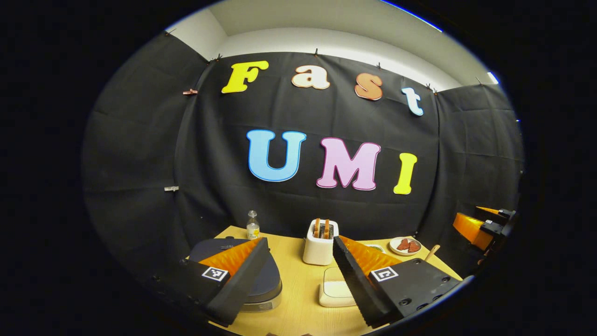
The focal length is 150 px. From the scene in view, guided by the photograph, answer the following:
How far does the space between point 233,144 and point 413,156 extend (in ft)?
3.525

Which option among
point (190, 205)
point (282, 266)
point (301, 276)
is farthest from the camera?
point (190, 205)

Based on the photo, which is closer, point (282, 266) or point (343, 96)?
point (282, 266)

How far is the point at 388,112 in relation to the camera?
0.721 meters

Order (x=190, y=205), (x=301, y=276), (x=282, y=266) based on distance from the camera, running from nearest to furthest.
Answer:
(x=301, y=276), (x=282, y=266), (x=190, y=205)

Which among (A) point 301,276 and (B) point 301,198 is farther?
(B) point 301,198

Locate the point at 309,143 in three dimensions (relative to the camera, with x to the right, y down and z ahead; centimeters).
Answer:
(4.6, -17.2, 78.3)

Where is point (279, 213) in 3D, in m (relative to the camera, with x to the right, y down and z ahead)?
(-0.120, 0.268, 0.792)

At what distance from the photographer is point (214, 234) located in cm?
80.4

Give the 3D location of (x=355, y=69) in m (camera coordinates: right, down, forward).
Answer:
(0.381, -0.806, 0.752)

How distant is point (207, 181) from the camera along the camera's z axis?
2.599ft

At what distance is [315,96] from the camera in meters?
0.779

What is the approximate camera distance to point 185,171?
750mm

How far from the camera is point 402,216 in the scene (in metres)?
0.748

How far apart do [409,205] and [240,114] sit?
1.226 metres

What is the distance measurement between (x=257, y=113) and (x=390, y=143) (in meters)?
0.798

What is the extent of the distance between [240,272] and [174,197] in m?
1.007

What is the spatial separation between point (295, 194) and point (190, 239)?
83.6cm

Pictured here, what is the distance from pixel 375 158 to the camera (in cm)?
75.5

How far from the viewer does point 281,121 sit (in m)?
0.787

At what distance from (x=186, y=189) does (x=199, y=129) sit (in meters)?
0.450

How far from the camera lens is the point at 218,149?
0.784 meters

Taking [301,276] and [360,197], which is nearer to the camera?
[301,276]
